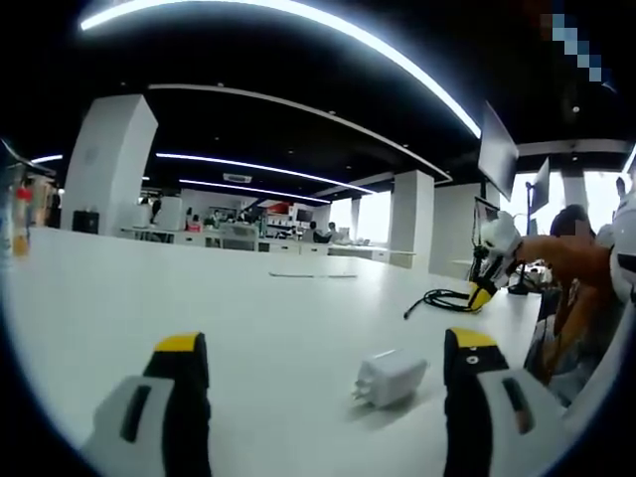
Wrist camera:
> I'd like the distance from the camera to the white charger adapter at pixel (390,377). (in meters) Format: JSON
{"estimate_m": 0.113}
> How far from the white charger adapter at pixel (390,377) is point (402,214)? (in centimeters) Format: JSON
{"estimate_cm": 493.7}
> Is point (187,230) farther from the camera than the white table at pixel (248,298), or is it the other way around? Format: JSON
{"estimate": "point (187,230)"}
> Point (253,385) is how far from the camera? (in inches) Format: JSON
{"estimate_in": 5.3}
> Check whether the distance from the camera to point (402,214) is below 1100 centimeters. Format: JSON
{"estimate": true}
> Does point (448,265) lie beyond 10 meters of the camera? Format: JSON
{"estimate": false}
